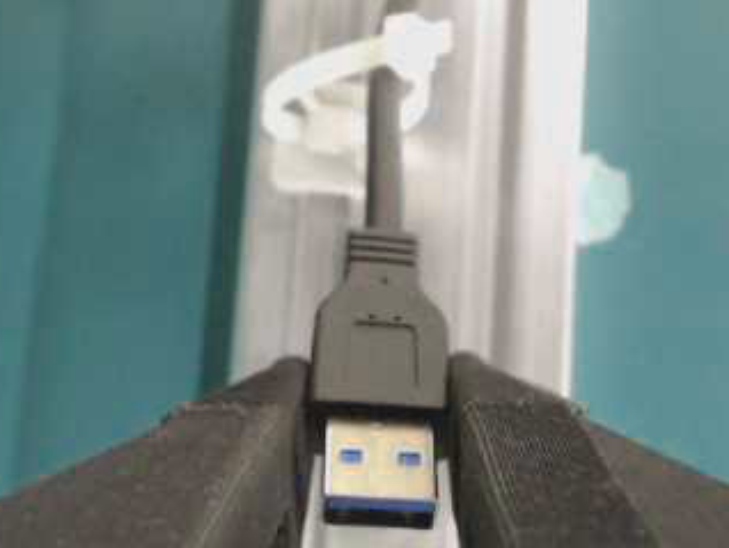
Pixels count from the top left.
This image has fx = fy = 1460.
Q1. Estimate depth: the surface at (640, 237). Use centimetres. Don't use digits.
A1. Twenty-nine centimetres

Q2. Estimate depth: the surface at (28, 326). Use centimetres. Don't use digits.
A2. Twenty-nine centimetres

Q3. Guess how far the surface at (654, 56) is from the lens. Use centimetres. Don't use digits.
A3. Thirty centimetres

